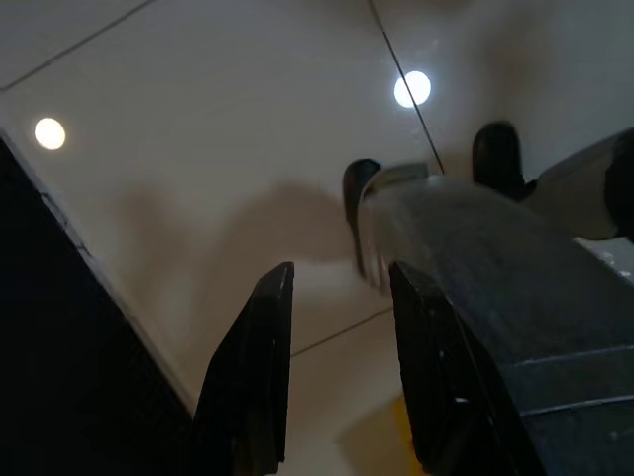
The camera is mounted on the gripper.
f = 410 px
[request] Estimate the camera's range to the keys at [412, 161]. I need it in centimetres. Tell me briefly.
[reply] This photo doesn't show any keys.
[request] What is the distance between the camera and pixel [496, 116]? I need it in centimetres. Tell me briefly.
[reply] Looking through the camera, pixel [496, 116] is about 56.8 centimeters away.
